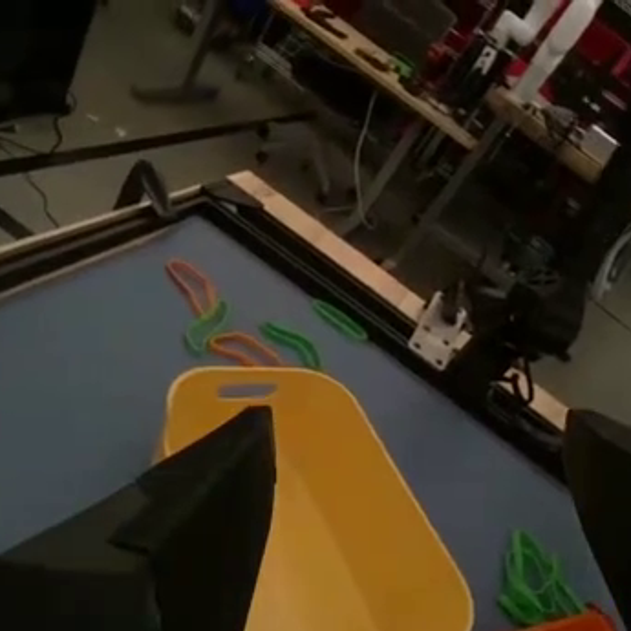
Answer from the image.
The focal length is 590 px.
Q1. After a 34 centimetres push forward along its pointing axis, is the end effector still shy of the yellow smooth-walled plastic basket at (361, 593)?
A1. nope

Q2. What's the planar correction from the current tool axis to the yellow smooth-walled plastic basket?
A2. 1.8 centimetres to the left, then 25.3 centimetres down

